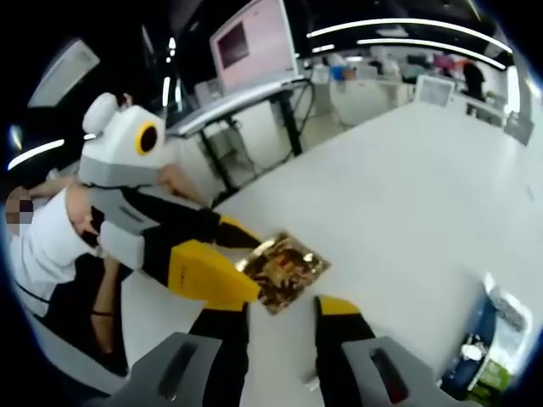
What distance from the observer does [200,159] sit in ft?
4.42

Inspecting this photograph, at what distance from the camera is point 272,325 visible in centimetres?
11.3

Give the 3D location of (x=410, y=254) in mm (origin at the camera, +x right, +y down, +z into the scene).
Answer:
(107, 36, 121)

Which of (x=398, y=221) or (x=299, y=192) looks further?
(x=299, y=192)

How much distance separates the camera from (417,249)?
4.78 inches

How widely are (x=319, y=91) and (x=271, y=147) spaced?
172.0 centimetres

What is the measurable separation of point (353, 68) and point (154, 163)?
9.151ft

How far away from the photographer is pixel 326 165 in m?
0.26

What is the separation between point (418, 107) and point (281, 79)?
58.5 cm

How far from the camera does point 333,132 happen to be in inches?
86.23

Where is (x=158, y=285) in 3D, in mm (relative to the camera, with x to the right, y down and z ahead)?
(-149, 88, 165)

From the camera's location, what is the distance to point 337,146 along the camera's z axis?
303 millimetres

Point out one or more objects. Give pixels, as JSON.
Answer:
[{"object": "white short-sleeved shirt", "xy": [37, 246]}]

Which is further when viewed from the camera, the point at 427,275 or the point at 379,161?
the point at 379,161

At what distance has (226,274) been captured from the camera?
8.3 centimetres

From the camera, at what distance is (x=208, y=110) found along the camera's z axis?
24.3 centimetres

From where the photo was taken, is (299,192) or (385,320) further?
(299,192)

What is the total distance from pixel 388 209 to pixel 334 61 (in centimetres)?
397.8
